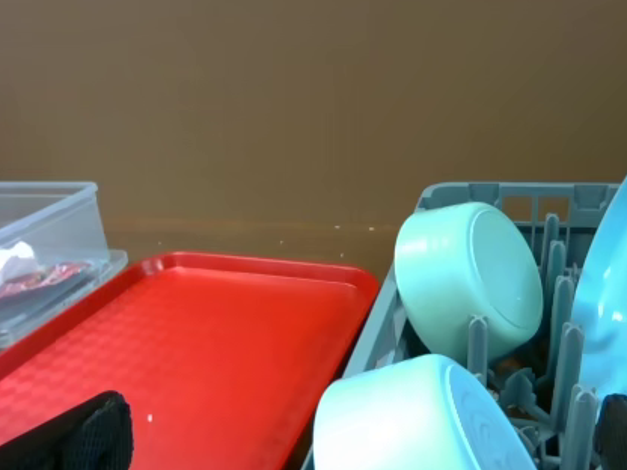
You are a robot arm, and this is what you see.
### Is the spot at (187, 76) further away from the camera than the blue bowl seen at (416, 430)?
yes

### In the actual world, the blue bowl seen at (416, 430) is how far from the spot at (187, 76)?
about 60.5 centimeters

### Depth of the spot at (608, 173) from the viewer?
about 52.4 centimeters

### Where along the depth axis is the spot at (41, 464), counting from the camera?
about 7.3 centimeters

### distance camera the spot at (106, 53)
about 69.4 centimeters

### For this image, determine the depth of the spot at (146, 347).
about 45.8 centimeters

